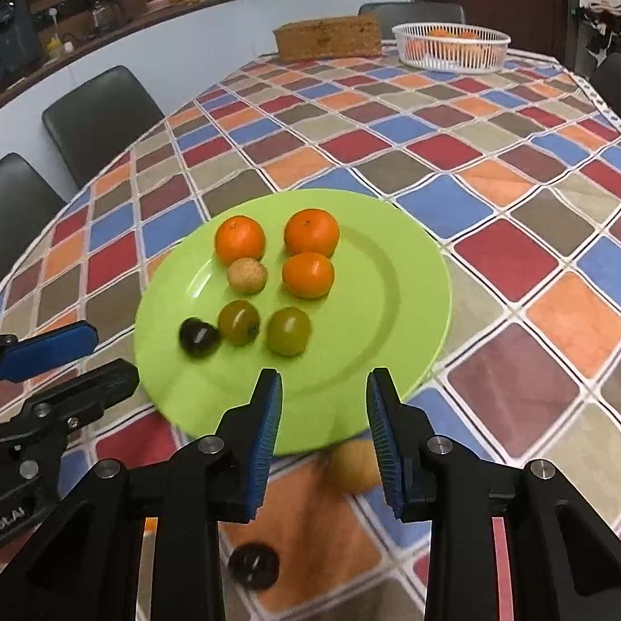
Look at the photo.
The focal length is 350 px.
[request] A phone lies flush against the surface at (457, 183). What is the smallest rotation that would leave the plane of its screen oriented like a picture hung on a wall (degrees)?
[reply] 90°
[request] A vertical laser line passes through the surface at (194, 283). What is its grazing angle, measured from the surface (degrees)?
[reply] 69°
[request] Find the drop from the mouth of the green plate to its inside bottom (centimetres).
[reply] 1.5 cm
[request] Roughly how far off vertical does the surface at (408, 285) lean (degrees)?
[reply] 74°
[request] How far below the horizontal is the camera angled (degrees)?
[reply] 52°
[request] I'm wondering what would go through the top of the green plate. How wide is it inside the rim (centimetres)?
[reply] 19.1 cm
